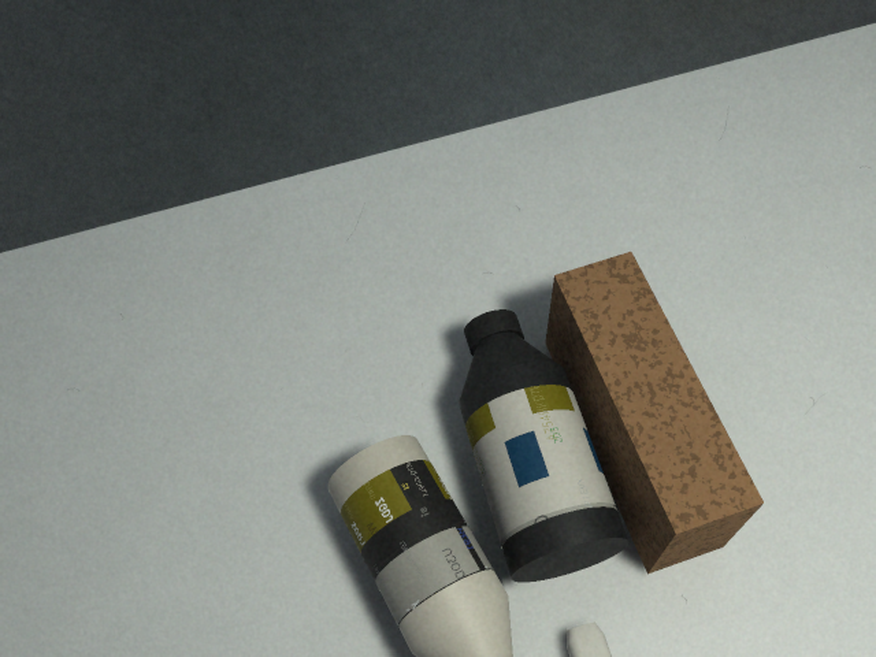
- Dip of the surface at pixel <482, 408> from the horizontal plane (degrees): 45
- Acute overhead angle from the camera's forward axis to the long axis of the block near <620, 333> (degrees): 14
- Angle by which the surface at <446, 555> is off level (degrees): 18
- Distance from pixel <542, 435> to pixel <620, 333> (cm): 6
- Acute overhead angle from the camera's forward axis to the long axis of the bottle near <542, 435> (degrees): 10
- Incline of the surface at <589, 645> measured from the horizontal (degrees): 0
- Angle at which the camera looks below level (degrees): 61
